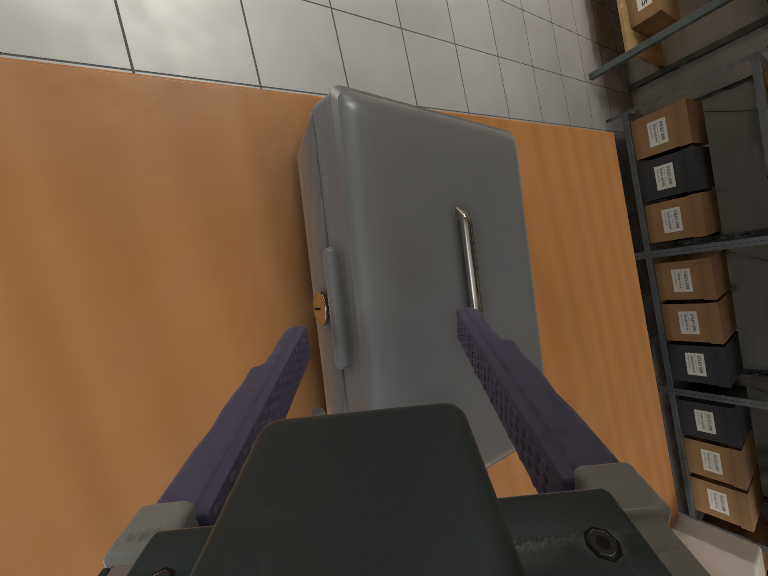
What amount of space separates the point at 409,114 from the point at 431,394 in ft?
0.557

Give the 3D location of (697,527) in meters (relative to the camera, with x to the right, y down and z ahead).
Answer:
(0.544, 0.415, 0.549)

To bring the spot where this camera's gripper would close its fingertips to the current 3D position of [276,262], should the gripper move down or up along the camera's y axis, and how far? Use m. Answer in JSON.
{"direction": "up", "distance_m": 0.041}

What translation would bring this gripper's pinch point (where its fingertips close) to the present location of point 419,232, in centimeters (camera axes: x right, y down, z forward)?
(2.2, -5.7, 2.4)

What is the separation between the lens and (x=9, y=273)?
0.156 meters

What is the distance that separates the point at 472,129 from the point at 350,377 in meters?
0.188

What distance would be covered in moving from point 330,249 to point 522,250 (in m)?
0.153

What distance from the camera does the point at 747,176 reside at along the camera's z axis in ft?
6.723

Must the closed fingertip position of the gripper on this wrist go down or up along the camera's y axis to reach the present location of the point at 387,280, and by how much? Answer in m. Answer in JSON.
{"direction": "up", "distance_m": 0.027}

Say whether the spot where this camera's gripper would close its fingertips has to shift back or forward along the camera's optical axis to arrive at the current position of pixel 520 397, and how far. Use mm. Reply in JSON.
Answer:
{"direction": "back", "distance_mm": 73}

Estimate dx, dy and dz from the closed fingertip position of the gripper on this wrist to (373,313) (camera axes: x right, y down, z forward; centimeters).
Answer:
(-0.5, -0.9, 0.5)

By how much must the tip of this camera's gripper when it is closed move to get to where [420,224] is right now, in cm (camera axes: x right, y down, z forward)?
(2.3, -6.2, 2.5)

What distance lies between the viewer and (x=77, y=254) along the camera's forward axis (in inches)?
6.69

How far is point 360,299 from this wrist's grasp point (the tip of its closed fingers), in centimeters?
2.1

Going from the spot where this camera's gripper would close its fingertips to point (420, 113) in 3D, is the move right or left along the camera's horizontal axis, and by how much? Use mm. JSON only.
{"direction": "right", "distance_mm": 24}

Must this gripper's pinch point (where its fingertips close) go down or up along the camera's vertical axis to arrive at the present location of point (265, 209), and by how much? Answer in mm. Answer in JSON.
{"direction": "up", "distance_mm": 79}

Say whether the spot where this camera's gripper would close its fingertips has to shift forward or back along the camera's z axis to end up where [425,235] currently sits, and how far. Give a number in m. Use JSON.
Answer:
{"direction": "forward", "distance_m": 0.026}

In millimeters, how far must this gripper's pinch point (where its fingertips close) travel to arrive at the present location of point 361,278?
31

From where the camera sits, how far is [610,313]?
0.494 metres

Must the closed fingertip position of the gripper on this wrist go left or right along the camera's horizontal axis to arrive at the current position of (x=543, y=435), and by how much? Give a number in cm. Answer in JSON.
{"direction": "right", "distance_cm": 4.1}
